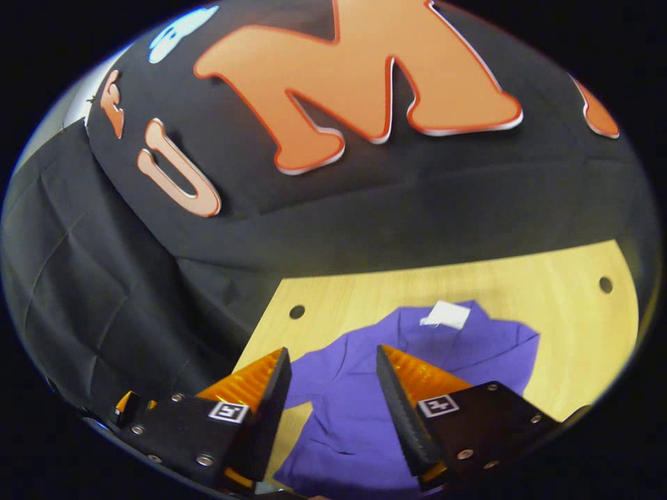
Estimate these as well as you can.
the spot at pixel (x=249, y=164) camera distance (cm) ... 33
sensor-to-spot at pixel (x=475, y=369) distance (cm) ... 28
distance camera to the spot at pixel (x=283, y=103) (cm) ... 22
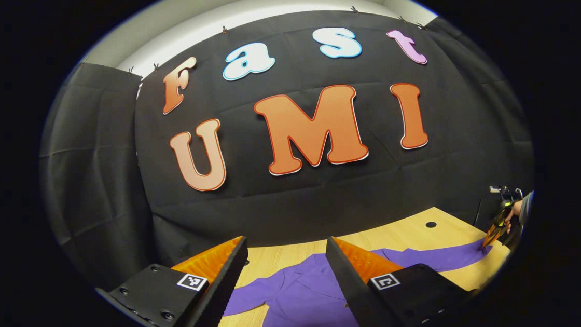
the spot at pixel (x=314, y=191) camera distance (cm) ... 66
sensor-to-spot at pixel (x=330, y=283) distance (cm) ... 41
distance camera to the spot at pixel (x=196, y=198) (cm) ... 75
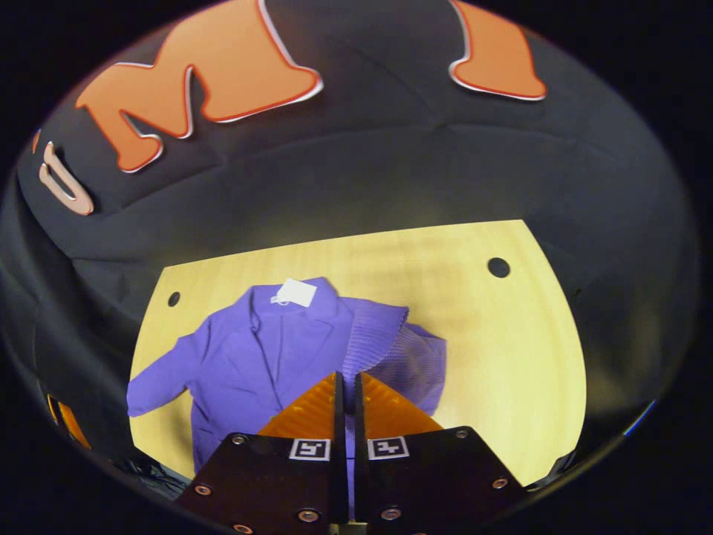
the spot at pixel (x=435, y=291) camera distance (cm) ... 44
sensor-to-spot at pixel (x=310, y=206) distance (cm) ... 42
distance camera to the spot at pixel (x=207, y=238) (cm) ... 48
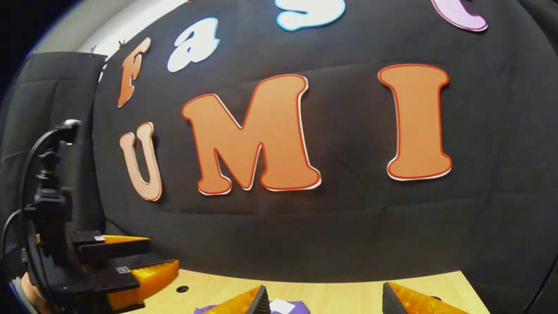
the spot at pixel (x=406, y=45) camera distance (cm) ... 39
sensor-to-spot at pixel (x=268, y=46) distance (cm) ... 50
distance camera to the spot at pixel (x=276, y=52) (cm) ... 49
